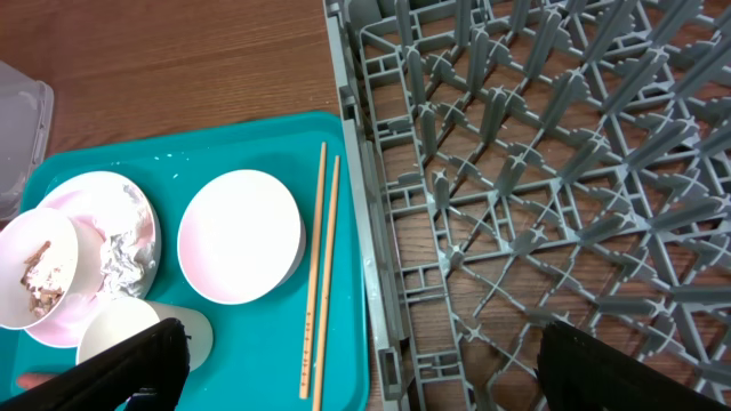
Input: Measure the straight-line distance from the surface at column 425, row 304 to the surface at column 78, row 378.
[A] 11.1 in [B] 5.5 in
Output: [A] 11.1 in
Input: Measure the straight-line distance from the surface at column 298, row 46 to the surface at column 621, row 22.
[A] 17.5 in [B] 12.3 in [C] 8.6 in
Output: [B] 12.3 in
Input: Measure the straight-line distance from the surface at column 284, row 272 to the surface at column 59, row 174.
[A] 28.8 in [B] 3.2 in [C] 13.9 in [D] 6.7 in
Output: [C] 13.9 in
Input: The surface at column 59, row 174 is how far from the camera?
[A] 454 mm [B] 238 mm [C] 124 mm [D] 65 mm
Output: [A] 454 mm
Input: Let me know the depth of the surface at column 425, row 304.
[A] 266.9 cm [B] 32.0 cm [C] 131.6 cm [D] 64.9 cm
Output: [B] 32.0 cm
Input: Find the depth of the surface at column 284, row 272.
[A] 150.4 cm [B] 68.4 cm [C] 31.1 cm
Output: [C] 31.1 cm
